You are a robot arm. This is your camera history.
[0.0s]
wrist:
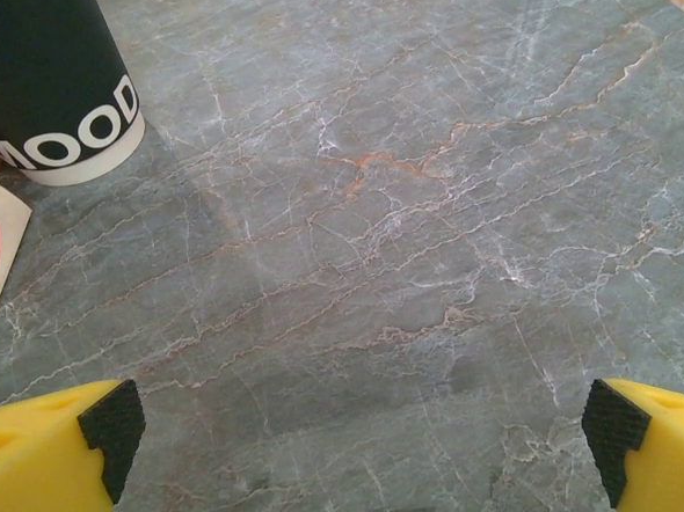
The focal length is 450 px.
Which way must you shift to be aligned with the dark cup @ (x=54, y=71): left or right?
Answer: left
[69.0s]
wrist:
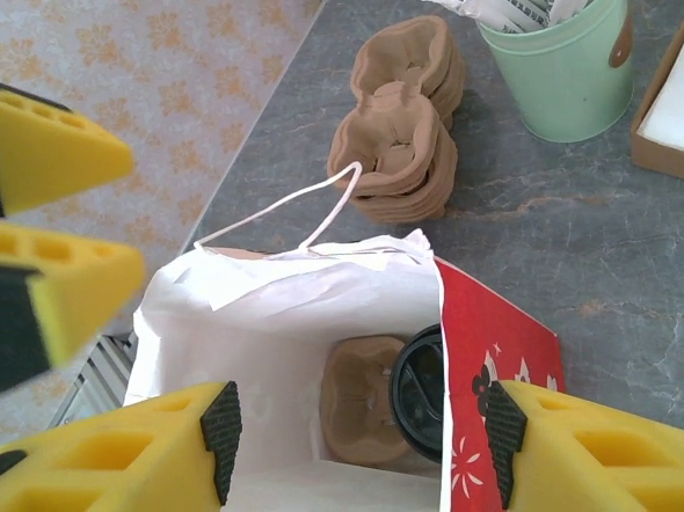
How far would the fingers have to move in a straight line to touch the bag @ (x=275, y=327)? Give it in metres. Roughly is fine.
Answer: 0.28
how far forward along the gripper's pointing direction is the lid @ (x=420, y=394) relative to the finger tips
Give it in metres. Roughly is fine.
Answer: 0.16
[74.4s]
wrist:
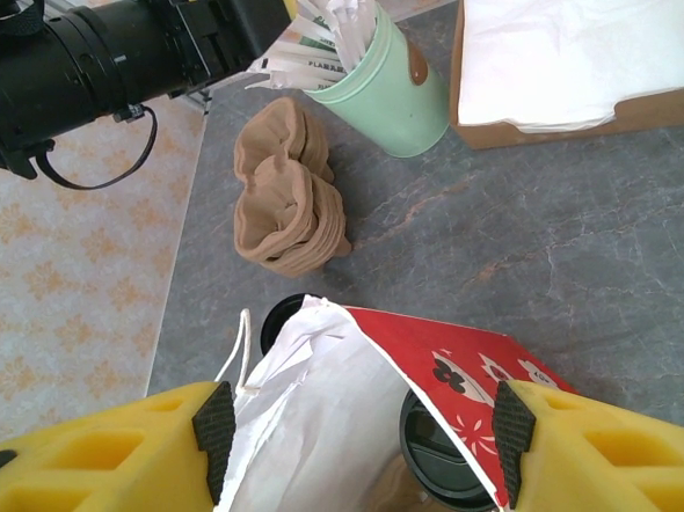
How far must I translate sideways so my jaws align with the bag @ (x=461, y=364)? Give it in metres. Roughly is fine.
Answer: right 0.05
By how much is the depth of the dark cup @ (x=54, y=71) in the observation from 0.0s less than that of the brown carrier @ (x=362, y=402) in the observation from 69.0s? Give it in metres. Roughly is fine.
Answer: 0.26
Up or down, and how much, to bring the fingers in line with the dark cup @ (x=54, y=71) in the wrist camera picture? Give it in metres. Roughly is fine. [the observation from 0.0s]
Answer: up 0.05
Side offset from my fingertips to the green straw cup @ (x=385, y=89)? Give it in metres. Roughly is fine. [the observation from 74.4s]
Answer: right 0.02
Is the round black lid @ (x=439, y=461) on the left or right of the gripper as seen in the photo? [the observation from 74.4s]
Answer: right
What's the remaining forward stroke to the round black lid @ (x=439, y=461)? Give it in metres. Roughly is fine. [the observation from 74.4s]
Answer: 0.12
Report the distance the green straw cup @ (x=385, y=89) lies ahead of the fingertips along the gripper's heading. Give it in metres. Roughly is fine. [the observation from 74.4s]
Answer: 0.38
